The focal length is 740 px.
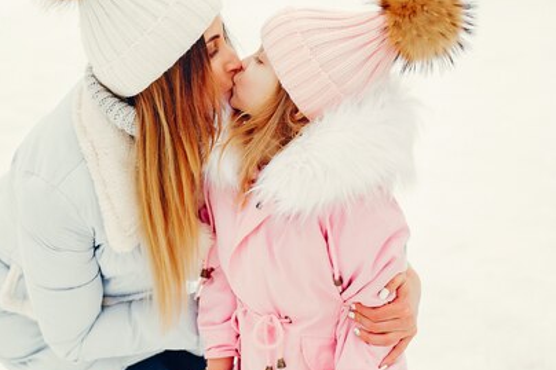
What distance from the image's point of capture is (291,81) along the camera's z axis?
1.18 metres

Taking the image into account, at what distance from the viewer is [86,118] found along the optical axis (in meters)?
1.21

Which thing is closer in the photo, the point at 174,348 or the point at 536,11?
the point at 174,348

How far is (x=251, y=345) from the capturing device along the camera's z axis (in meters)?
1.25

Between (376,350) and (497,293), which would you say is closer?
(376,350)

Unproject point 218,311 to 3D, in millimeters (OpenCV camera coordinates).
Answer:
(-106, 225, 1302)

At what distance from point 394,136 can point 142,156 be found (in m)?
0.40

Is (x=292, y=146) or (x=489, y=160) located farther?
(x=489, y=160)

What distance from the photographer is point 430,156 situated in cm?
351

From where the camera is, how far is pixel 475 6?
1.18 m

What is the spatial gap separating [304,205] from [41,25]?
531 cm

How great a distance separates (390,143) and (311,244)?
197mm

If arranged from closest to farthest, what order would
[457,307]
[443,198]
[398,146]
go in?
[398,146], [457,307], [443,198]

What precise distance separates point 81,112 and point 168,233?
0.25 meters

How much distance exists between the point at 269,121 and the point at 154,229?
10.3 inches

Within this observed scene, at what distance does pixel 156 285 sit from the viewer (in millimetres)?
1284

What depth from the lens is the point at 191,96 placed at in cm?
122

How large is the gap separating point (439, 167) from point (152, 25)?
95.4 inches

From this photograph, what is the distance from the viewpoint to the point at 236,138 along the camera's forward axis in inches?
48.3

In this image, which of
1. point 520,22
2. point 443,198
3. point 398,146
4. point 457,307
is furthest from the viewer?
point 520,22

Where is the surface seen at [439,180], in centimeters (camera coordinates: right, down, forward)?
(69, -2, 326)

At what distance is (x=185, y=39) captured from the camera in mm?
1177

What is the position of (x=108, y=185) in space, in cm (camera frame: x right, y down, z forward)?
(-28, 0, 121)
